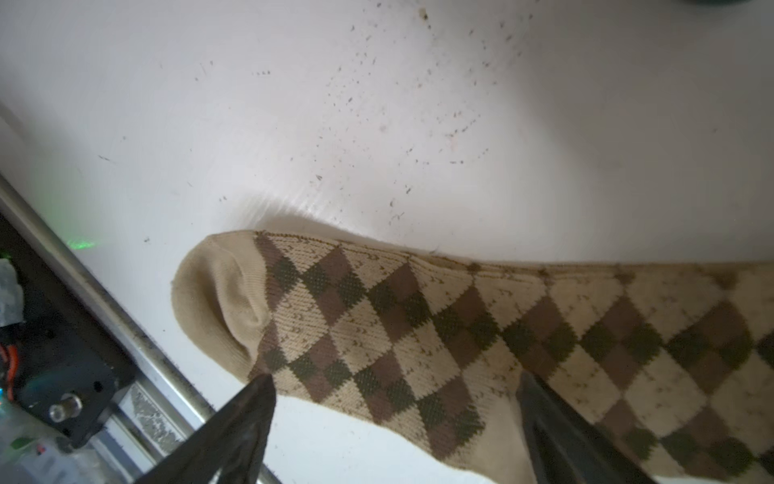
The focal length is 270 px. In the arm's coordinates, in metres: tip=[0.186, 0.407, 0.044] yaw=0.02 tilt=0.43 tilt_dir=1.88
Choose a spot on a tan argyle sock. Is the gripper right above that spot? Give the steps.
Tan argyle sock: pixel (401, 338)
Where the gripper would land: (401, 351)
Error right in the image ~ 0.000 m
Error up in the image ~ 0.005 m
Image right, in the arm's axes = (cos(yaw), sin(yaw)) = (cos(0.02), sin(0.02)) = (1.000, 0.020)
Image up, in the arm's axes = (-sin(yaw), cos(yaw)) = (-0.020, 1.000)
Move = error right * image right + error up * image up = 0.000 * (1.000, 0.020) + 0.005 * (-0.020, 1.000) = (0.000, 0.005) m
Goal = tip + move = (0.186, 0.407) + (0.000, 0.005) = (0.186, 0.412) m
Length of the move = sqrt(0.000**2 + 0.005**2) = 0.005 m
Lined up (within 0.02 m)? 0.005 < 0.02, so yes
